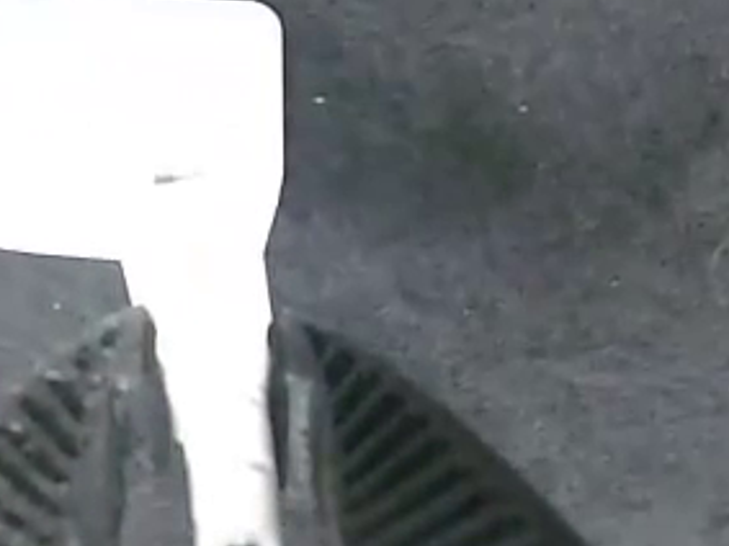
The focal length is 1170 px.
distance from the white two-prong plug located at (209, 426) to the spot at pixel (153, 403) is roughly 6mm
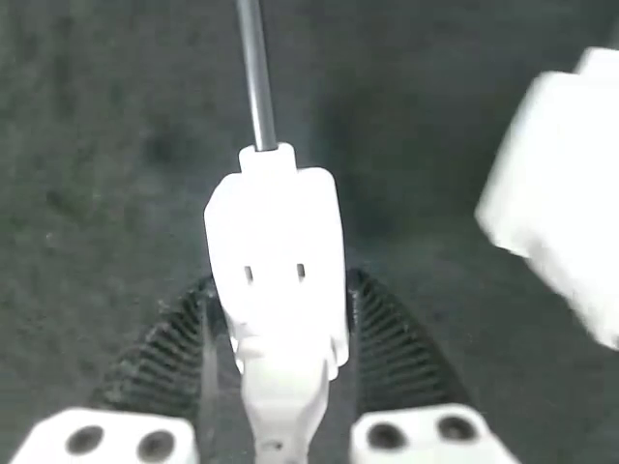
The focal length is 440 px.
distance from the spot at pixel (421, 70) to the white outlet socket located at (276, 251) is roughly 65mm
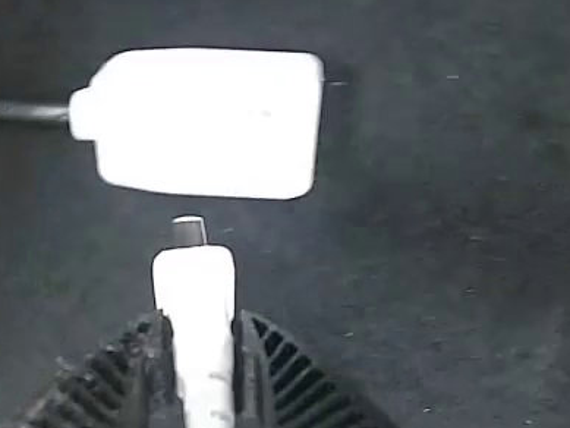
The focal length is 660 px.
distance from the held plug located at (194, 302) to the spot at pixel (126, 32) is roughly 71mm
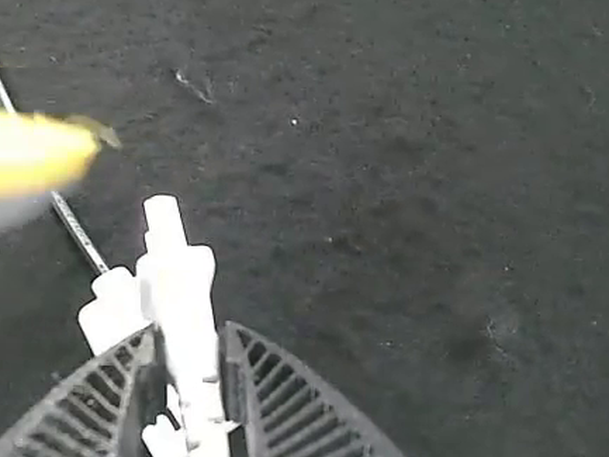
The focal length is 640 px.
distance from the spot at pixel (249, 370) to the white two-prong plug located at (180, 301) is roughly 21mm
